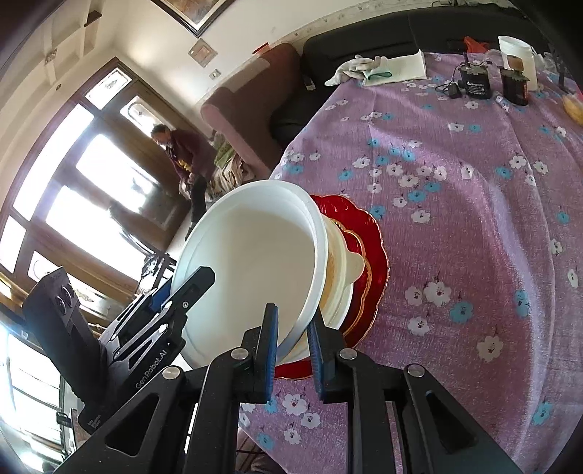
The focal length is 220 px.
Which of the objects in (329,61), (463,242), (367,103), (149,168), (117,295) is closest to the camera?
(463,242)

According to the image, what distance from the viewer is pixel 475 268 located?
0.154m

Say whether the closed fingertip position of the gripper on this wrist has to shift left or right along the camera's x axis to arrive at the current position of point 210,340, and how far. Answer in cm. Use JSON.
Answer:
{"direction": "left", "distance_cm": 6.5}

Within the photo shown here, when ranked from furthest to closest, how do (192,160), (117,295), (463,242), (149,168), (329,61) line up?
(149,168), (117,295), (192,160), (329,61), (463,242)

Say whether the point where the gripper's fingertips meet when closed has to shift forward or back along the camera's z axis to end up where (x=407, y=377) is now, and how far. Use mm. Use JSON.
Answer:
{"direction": "back", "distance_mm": 70}

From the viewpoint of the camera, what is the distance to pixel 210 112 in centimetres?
107.9

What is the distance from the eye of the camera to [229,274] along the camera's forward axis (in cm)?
19.4

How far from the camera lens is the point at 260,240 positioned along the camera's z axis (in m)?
0.186

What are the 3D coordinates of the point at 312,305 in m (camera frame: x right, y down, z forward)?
(0.012, 0.025, 0.105)

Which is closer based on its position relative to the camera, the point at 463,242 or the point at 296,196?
the point at 296,196

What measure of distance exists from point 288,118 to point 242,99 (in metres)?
0.312

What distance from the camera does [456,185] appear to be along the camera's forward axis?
0.197 metres

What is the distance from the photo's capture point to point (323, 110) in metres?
0.456

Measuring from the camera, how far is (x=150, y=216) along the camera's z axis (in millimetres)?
2620

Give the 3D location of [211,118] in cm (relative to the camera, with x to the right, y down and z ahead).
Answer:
(-46.2, -80.8, 112.4)

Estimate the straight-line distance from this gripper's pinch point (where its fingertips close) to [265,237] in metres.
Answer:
0.075

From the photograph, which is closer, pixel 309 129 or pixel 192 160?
pixel 309 129

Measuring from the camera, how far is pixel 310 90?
48.94 inches

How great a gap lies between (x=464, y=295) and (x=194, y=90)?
321.3cm

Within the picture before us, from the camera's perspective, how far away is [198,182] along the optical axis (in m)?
1.943

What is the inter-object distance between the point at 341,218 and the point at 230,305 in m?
0.141

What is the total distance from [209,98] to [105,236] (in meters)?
2.300

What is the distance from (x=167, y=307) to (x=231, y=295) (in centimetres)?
6.0

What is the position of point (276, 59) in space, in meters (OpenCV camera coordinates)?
(-0.086, -1.389, 1.172)

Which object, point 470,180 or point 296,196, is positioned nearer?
point 296,196

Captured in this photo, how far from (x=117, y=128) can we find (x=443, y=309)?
3450 mm

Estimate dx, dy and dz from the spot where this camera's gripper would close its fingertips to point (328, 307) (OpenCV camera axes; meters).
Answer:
(0.023, -0.003, 0.002)
